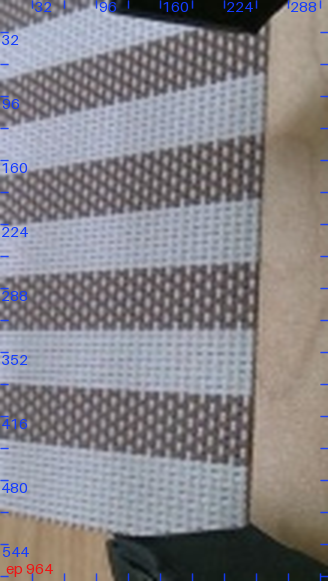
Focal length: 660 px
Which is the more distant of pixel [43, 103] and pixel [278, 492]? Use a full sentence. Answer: Between pixel [43, 103] and pixel [278, 492], the object deeper in the scene is pixel [43, 103].
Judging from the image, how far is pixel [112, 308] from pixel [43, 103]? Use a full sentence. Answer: A straight line from pixel [112, 308] to pixel [43, 103] would be 0.049 m long.
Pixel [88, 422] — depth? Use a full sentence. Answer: Pixel [88, 422] appears at a camera distance of 0.123 m.
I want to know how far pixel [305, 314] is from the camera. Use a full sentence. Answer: Pixel [305, 314] is at a depth of 0.110 m.
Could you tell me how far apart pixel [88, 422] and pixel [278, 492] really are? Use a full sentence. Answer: The estimated distance from pixel [278, 492] to pixel [88, 422] is 0.038 m.
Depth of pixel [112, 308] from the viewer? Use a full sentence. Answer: Relative to the camera, pixel [112, 308] sits at a depth of 0.125 m.
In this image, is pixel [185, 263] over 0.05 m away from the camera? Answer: yes
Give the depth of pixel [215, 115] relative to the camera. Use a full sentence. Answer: The image puts pixel [215, 115] at a depth of 0.122 m.
